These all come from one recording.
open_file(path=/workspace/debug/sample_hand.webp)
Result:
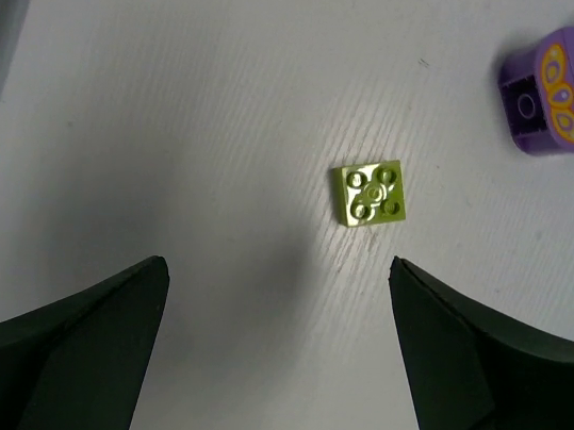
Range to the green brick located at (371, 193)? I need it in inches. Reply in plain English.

It's about 8.4 inches away.

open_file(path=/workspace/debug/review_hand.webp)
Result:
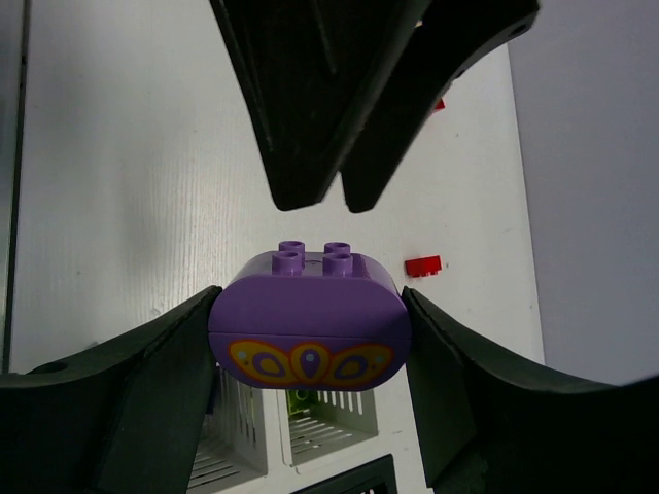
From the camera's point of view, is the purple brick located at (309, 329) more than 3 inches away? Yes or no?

yes

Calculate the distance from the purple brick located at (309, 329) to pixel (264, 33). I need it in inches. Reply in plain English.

approx 3.2 inches

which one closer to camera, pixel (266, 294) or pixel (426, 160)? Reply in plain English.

Pixel (266, 294) is nearer the lens.

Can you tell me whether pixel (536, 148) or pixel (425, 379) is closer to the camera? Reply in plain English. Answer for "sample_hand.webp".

Pixel (425, 379).

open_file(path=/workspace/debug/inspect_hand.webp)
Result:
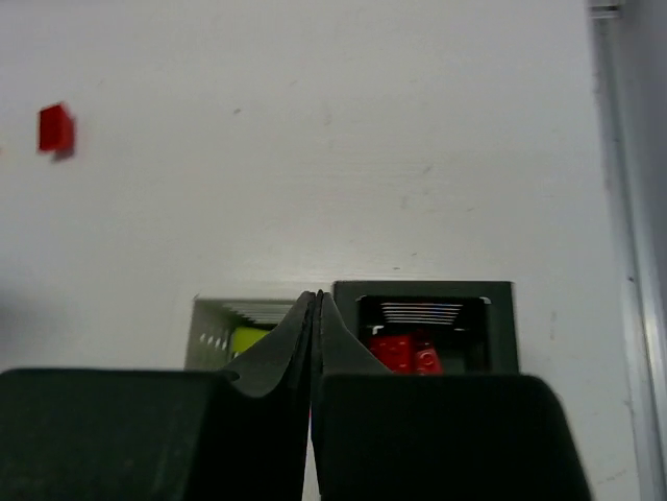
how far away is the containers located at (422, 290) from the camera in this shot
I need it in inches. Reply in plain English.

Roughly 9.6 inches.

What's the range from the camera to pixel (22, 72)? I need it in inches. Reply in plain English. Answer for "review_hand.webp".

I'd say 12.7 inches.

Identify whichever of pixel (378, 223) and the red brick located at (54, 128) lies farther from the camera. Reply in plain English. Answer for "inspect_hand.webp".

The red brick located at (54, 128) lies farther out.

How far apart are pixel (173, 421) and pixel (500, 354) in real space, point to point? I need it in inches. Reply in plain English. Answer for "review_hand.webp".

roughly 3.1 inches

